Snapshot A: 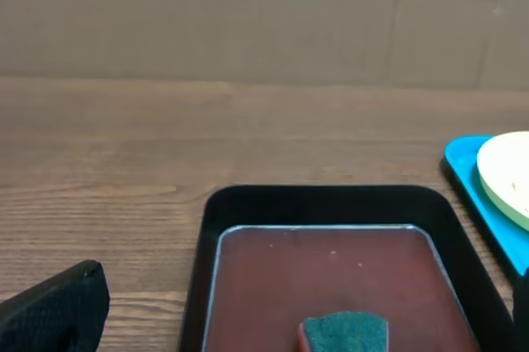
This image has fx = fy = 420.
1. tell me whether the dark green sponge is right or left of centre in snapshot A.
right
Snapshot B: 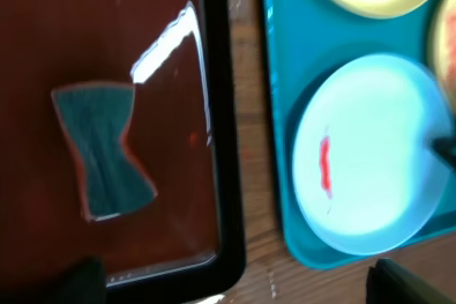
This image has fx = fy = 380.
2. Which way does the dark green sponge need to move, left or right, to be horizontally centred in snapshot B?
right
